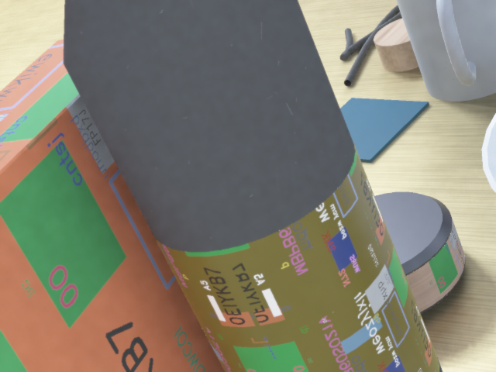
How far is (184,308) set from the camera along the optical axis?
440 mm

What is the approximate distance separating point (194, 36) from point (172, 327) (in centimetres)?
14.8

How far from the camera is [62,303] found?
1.243 ft

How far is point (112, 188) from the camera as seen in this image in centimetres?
40.6

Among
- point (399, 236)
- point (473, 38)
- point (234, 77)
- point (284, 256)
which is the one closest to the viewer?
point (234, 77)

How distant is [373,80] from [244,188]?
47.0 centimetres

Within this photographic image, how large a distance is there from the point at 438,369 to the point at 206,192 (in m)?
0.151

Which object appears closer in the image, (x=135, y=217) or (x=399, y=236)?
(x=135, y=217)

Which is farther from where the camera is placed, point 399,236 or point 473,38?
point 473,38

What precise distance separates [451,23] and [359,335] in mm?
322

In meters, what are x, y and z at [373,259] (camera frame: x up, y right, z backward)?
(-0.029, 0.049, -0.397)

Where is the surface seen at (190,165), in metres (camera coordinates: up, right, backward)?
(0.007, -0.020, -0.355)

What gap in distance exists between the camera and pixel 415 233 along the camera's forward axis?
55.0 centimetres

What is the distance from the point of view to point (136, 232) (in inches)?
16.38

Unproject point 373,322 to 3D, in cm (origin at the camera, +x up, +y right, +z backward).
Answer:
(-5.4, 5.0, -40.1)

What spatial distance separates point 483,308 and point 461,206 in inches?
3.95

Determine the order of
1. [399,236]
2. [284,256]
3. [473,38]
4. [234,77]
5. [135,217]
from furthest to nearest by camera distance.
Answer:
[473,38], [399,236], [135,217], [284,256], [234,77]

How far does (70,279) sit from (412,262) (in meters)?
0.213

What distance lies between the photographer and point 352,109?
0.776 metres

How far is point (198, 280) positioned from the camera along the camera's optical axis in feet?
1.277

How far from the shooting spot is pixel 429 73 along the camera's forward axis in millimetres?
733

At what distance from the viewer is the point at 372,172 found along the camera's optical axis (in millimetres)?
692
